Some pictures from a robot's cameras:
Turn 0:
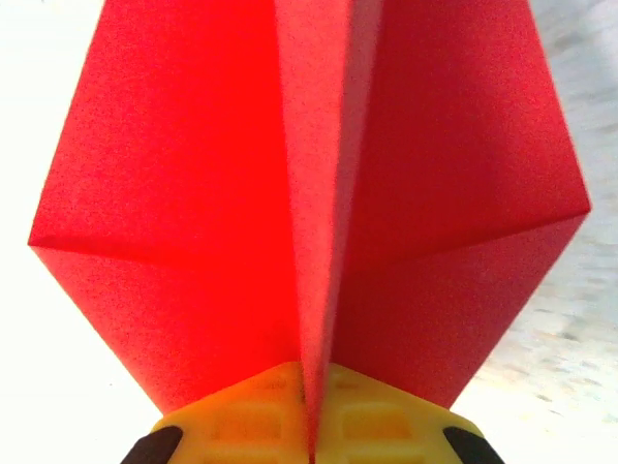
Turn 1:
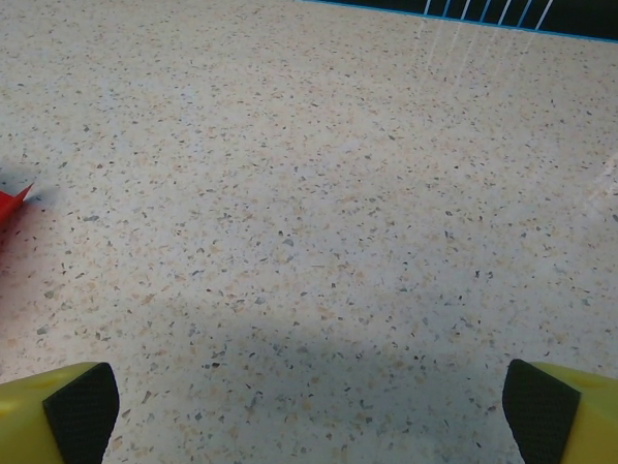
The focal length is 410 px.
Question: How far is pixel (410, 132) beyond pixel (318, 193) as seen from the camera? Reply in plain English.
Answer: The depth gap between pixel (318, 193) and the farther pixel (410, 132) is 40 mm.

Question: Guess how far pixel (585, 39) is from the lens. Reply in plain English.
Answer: The estimated depth of pixel (585, 39) from the camera is 370 mm.

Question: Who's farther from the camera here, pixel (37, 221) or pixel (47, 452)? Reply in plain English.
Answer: Of pixel (37, 221) and pixel (47, 452), the more remote from the camera is pixel (37, 221).

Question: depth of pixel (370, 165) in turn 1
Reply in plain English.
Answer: The distance between the camera and pixel (370, 165) in turn 1 comes out to 244 mm.

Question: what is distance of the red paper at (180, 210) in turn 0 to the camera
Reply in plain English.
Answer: The z-distance from the camera to the red paper at (180, 210) in turn 0 is 65 mm.

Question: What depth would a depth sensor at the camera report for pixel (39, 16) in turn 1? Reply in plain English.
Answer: Pixel (39, 16) in turn 1 is at a depth of 323 mm.

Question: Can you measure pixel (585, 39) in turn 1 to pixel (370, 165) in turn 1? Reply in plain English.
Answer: The segment joining pixel (585, 39) in turn 1 and pixel (370, 165) in turn 1 has a length of 286 mm.

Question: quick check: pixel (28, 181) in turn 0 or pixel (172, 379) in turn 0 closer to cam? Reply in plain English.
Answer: Of pixel (28, 181) in turn 0 and pixel (172, 379) in turn 0, nearest the camera position is pixel (172, 379) in turn 0.

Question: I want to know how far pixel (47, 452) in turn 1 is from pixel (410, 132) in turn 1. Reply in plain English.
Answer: The real-world distance between pixel (47, 452) in turn 1 and pixel (410, 132) in turn 1 is approximately 250 mm.

